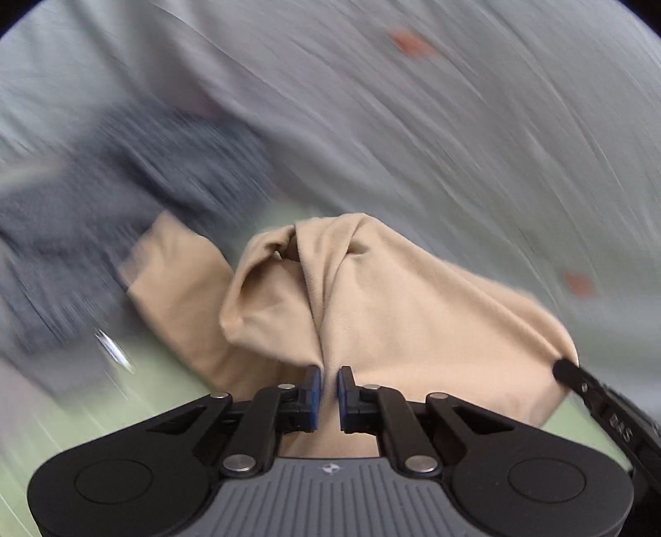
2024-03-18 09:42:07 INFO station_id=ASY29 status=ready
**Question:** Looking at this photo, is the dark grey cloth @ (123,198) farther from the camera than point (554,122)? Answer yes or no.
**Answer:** no

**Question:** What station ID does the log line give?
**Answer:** ASY29

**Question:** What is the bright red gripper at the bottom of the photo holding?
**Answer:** The gripper at the bottom is black and grey rather than bright red, and it has a piece of fabric between its jaws.

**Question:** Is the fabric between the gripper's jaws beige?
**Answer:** Yes, it's beige.

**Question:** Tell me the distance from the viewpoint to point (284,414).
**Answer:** Point (284,414) sits about 9.2 cm away.

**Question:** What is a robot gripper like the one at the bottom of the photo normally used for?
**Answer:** It is normally used for grasping, holding and moving objects.

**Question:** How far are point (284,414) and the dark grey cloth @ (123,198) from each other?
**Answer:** Looks like 28.8 cm.

